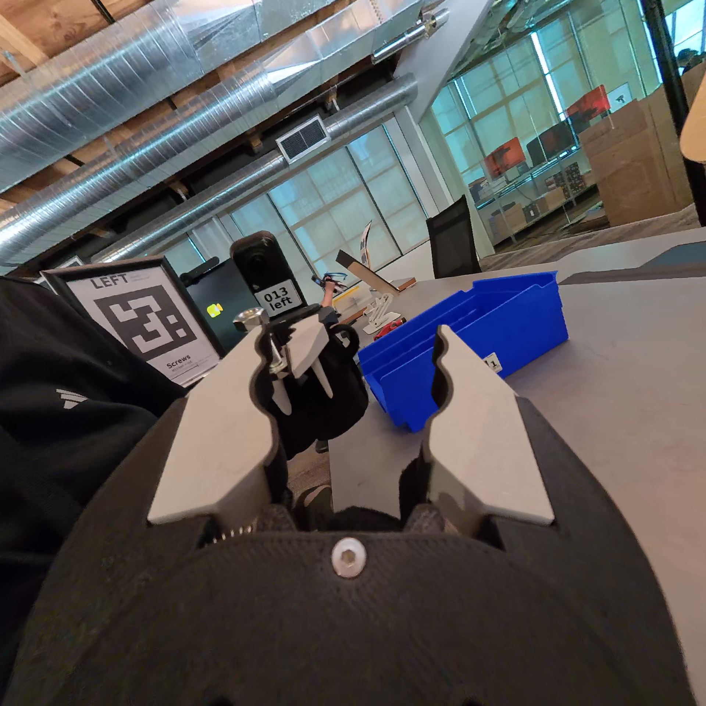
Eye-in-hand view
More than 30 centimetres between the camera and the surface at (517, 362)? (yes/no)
yes
